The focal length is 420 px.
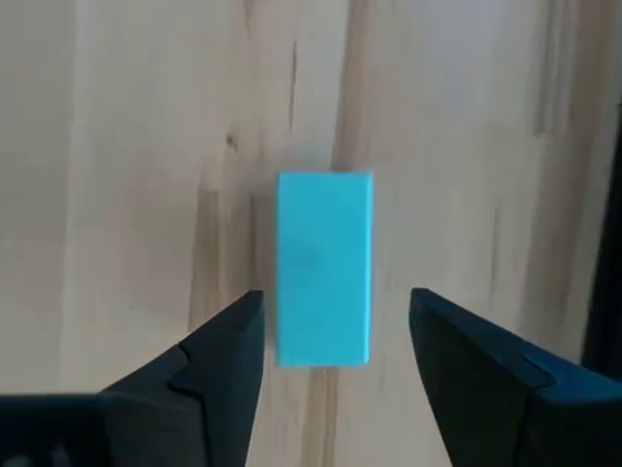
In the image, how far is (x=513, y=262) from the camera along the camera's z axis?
0.149m

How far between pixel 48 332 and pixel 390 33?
0.513ft

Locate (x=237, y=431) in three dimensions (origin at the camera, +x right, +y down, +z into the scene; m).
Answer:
(-0.014, 0.037, 0.079)

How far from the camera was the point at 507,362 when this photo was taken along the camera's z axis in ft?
0.219

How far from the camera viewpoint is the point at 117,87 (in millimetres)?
138

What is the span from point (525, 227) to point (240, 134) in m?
0.104

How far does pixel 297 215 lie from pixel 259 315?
4.4 centimetres

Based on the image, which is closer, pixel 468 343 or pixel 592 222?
pixel 468 343

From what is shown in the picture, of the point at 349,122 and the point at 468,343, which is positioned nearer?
the point at 468,343

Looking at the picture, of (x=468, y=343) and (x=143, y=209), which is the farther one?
(x=143, y=209)

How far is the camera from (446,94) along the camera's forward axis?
14.2 centimetres

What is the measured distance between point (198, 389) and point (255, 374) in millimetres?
33

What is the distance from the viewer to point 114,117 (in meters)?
0.139

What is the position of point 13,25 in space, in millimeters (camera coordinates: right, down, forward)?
(-98, -68, 134)

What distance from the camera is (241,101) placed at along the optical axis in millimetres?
140

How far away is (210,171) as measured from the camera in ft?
0.465

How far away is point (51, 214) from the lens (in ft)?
0.462

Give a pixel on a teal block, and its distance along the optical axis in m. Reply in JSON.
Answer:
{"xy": [322, 265], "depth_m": 0.131}
